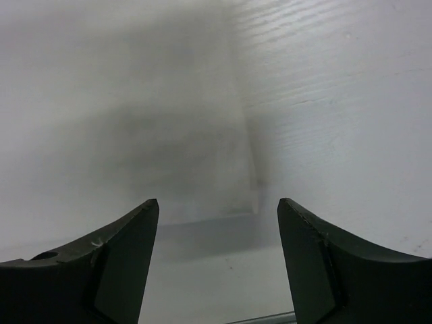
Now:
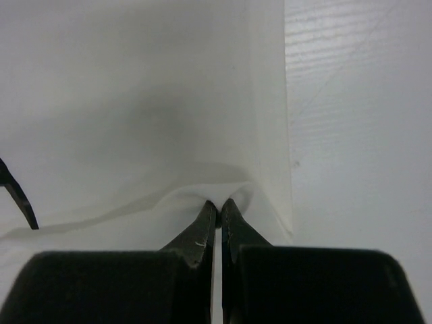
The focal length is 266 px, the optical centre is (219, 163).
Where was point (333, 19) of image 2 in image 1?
out of view
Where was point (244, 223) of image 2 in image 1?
on the gripper
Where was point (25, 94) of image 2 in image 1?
out of view
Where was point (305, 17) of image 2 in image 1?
out of view
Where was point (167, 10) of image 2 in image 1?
out of view
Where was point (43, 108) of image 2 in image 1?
out of view
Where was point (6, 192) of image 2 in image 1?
out of view
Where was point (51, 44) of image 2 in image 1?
out of view
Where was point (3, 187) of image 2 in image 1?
out of view
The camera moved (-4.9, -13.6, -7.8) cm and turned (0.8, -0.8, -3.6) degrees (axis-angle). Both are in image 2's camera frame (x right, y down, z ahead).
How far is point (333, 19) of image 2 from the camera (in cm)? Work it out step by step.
In image 1: out of view, so can't triangulate
Depth by eye ≈ 14.4 cm
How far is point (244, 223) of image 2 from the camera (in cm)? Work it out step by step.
In image 1: it moves with the camera, so can't triangulate
Depth by eye ≈ 10.3 cm
